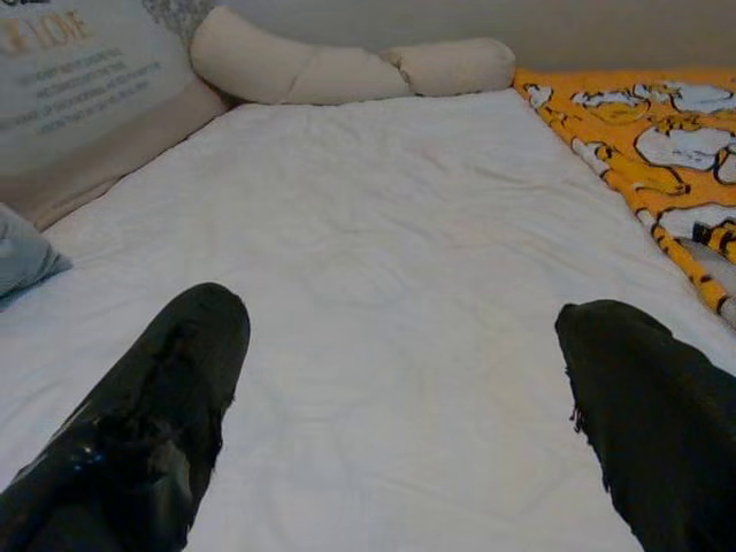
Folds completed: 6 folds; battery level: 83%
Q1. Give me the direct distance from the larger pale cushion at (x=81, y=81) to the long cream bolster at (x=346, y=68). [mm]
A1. 554

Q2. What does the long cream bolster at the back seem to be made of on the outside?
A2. Soft fabric

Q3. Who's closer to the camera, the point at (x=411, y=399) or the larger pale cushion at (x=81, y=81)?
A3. point at (x=411, y=399)

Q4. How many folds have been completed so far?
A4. 6 folds have been completed.

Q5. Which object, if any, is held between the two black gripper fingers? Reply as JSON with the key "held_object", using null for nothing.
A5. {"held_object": null}

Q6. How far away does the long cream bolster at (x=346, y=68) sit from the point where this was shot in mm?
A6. 1061

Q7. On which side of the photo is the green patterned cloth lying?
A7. The patterned cloth on the right side is orange, not green.

